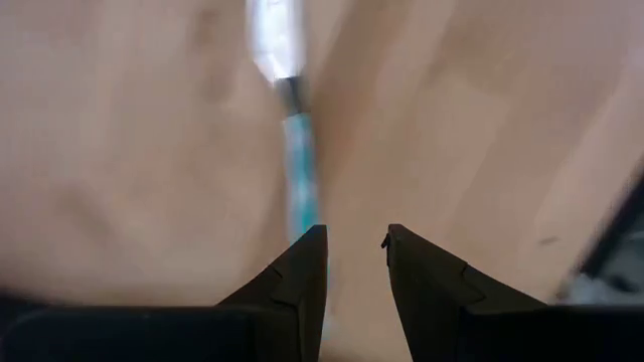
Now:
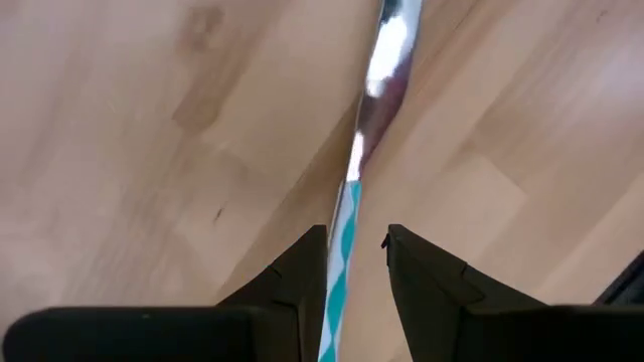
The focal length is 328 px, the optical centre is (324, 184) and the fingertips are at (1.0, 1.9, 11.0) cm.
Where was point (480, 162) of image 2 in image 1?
[453, 82]
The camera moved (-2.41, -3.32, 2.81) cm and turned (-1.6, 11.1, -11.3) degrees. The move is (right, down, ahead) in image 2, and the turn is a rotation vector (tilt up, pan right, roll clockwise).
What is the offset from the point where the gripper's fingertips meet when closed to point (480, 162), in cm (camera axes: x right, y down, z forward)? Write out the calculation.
Same point in image 1: (453, 82)
Lens distortion: small
With the camera's turn undone = (453, 82) rotated by (1.6, -11.1, 11.3) degrees = (402, 98)
Parallax in x = 402 - 480 = -78 px
Pixels from centre = 402 - 324 = 78 px
Depth = (focal length * move right - pixels from centre * move ahead) / parallax = (328 * (-2.41) - 78 * 2.81) / (-78) = (-790.48 - 219.18) / (-78) = -1009.66 / (-78) = 12.9 cm
Right of the camera = (x - centre x) * depth / focal length = (480 - 324) * 12.9 / 328 = 6.1 cm
Down from the camera = (y - centre y) * depth / focal length = (162 - 184) * 12.9 / 328 = -0.9 cm
From the fingertips = (right, down, depth) - fingertips = (6.1, -0.9, 12.9) - (1.0, 1.9, 11.0) = (5.1, -2.8, 1.9) cm
Would the fingertips close on that exact spot? no
